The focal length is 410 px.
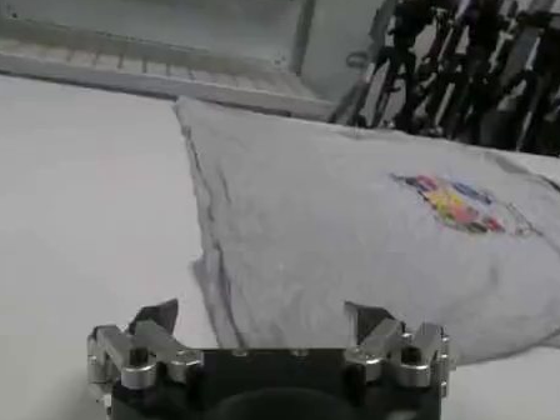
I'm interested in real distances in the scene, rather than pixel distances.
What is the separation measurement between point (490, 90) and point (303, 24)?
743 mm

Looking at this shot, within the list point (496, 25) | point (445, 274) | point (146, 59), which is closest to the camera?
point (445, 274)

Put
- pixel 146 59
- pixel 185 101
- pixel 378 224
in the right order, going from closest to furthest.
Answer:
pixel 378 224
pixel 185 101
pixel 146 59

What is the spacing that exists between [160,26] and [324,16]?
0.503m

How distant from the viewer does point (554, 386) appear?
290 mm

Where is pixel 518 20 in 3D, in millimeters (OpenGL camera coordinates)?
(813, 652, -1504)

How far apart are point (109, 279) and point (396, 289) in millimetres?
216

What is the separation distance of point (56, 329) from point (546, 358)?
1.084 feet

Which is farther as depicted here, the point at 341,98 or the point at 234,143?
the point at 341,98

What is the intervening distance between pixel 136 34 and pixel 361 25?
0.699 m

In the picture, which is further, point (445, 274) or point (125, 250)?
point (445, 274)

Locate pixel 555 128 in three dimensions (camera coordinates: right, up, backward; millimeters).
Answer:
(900, 269, -1451)

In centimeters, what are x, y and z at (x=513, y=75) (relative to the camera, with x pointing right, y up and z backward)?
(80.5, 46.8, -152.0)

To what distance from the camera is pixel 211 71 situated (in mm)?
1111

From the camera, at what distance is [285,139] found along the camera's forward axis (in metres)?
0.581

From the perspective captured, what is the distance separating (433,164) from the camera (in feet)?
2.108

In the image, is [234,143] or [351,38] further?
[351,38]

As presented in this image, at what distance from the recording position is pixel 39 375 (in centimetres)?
19.2

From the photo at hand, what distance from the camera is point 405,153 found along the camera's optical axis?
654 millimetres

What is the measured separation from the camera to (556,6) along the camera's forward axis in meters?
1.846

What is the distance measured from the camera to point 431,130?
4.565ft

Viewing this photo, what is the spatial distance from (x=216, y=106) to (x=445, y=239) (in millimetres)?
374

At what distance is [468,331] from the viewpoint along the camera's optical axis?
30.7 cm
